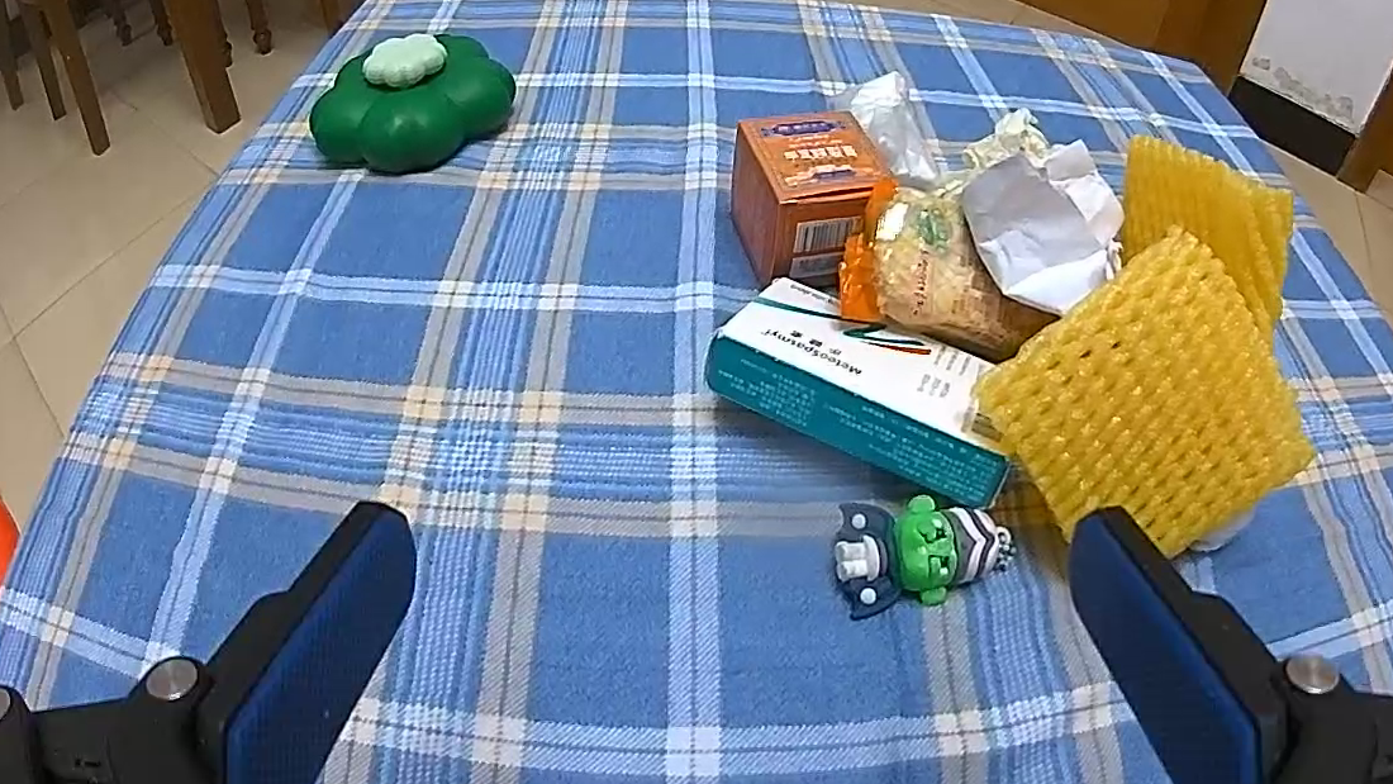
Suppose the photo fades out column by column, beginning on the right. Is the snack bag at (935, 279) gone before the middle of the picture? yes
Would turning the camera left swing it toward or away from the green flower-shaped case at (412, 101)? toward
